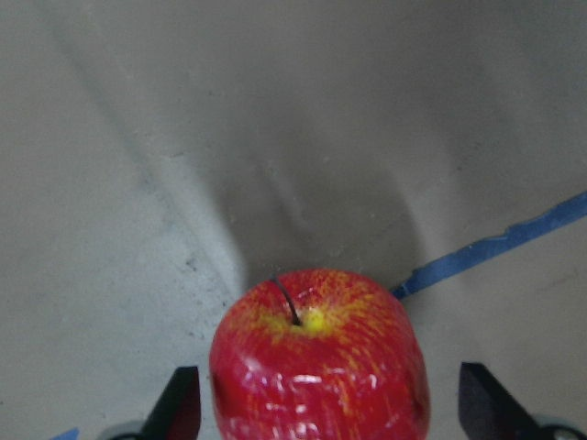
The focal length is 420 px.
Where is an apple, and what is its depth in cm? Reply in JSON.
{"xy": [316, 359], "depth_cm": 12.7}
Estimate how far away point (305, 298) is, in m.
0.150
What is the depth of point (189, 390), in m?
0.132
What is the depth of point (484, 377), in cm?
13.1
